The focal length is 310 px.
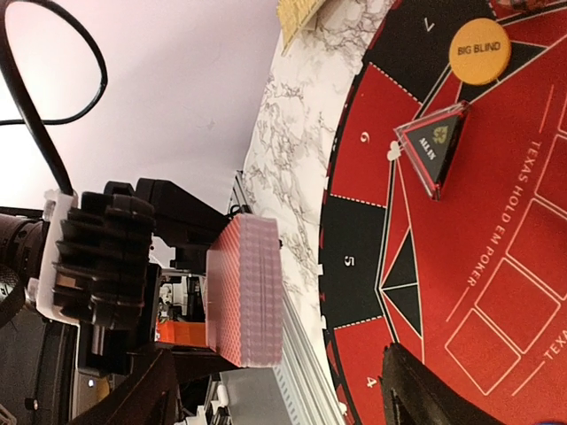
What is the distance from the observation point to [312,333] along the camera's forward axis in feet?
1.088

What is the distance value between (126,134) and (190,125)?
0.139 metres

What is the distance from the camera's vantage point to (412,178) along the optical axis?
213 mm

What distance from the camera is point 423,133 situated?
0.198 meters

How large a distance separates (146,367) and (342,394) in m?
0.251

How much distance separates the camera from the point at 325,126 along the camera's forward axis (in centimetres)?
34.1

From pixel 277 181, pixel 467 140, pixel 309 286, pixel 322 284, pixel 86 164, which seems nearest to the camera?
pixel 467 140

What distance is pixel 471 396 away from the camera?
13.9 cm

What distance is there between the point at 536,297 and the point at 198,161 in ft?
2.121

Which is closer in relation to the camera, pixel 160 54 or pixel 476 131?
pixel 476 131

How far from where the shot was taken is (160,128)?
586 mm

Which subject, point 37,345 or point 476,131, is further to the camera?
point 37,345

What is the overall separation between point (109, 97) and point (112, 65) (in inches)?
2.63

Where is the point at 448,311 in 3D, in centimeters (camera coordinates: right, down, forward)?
(11.3, 6.6, 17.1)

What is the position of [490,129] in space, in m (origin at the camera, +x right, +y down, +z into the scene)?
(0.130, -0.049, 0.150)

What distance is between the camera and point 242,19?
49.4cm

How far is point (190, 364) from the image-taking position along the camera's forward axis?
131 millimetres

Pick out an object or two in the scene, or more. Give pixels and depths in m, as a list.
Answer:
- desk (283,124): 0.457 m
